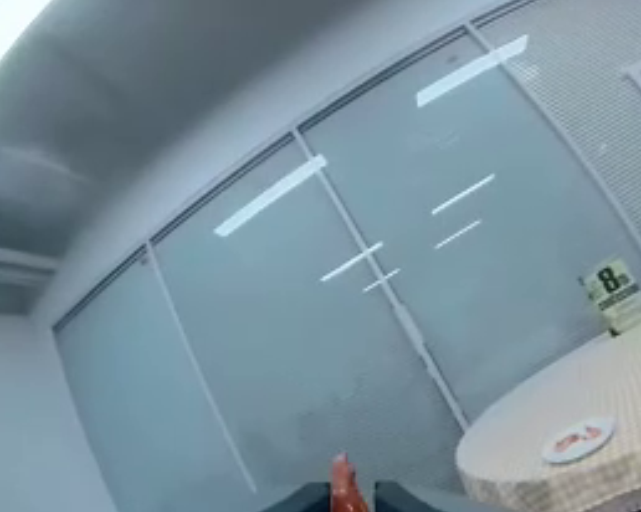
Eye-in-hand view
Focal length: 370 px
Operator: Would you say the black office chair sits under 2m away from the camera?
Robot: I can't answer that: there isn't a black office chair in the photo.
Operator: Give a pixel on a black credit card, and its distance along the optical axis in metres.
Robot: No black credit card in view, so I can't say.
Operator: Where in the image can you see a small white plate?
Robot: (x=577, y=443)
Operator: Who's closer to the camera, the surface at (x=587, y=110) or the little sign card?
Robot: Going with the little sign card.
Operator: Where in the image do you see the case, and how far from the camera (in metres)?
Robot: I can't spot any case.
